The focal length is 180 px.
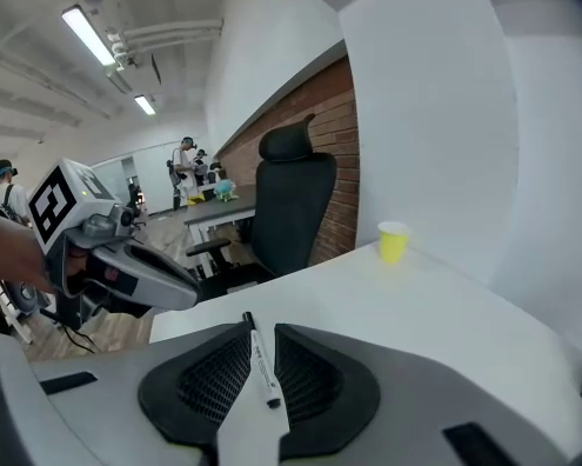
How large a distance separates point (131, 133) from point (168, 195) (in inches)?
78.96

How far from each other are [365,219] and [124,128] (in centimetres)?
567.7

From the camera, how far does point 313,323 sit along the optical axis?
0.259 metres

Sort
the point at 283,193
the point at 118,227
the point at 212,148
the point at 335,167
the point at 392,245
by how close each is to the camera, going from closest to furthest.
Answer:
1. the point at 118,227
2. the point at 392,245
3. the point at 335,167
4. the point at 283,193
5. the point at 212,148

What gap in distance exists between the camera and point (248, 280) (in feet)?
2.860

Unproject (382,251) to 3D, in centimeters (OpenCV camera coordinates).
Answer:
(21.1, 4.1, 39.3)

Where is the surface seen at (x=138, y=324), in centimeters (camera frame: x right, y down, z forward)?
(-117.5, 73.4, 97.6)

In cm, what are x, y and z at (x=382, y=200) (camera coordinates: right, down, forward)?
(26.2, -9.1, 48.6)

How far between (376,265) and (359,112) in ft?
1.412

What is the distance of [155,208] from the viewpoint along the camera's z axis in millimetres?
3973

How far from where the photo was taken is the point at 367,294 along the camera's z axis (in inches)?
12.15

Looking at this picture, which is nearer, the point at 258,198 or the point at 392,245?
the point at 392,245

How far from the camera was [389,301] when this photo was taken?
0.286m

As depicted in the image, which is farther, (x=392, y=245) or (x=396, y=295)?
(x=392, y=245)

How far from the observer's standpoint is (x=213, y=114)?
8.873ft

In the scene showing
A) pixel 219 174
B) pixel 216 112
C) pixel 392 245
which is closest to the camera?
pixel 392 245

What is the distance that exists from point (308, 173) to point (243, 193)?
0.926 meters

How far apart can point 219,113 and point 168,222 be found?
2.549 m

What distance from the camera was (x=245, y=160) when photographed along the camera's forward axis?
214.6cm

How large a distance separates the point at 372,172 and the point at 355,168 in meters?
0.307

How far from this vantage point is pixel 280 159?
0.711m

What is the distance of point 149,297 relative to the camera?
0.119 meters
